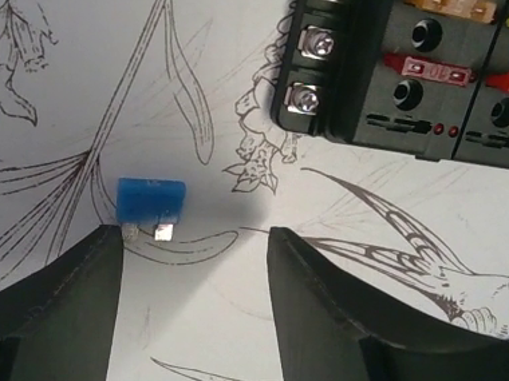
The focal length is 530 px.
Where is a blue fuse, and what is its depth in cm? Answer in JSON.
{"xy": [148, 203], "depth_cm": 15.1}
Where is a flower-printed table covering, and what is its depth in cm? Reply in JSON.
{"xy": [31, 27], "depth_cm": 13.0}
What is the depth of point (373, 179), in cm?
16.4
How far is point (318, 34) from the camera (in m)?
0.136
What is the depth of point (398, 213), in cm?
17.0
